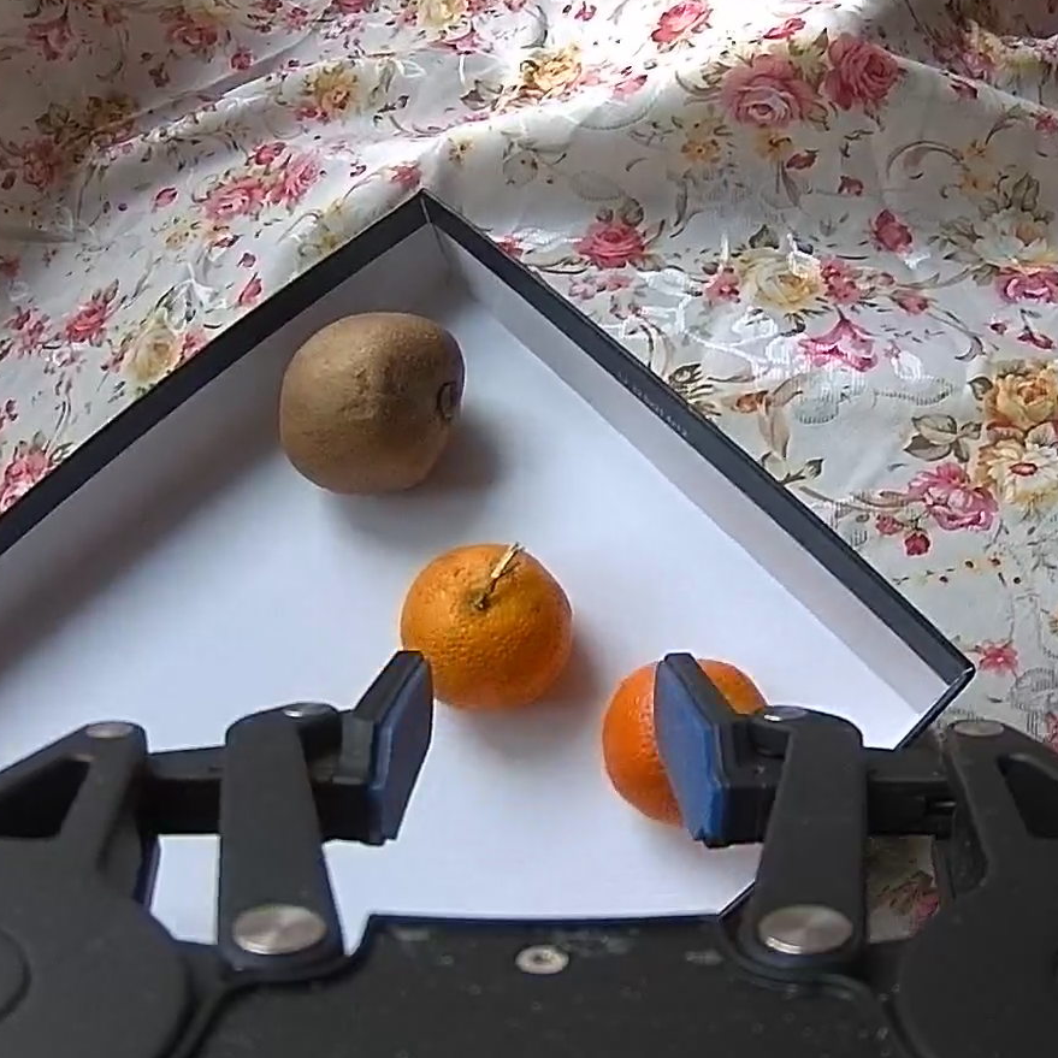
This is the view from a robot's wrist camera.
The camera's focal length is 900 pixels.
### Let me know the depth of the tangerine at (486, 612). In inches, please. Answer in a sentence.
The z-distance from the camera to the tangerine at (486, 612) is 8.3 inches.

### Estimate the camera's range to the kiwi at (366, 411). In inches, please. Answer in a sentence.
The range from the camera to the kiwi at (366, 411) is 9.3 inches.

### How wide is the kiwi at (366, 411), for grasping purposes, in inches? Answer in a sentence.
The physical width of the kiwi at (366, 411) comes out to 2.0 inches.

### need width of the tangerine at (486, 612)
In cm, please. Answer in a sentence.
For the tangerine at (486, 612), the width is 4.3 centimeters.

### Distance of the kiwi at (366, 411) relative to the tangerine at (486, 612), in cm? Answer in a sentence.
distance from the tangerine at (486, 612) to the kiwi at (366, 411) is roughly 6.5 centimeters

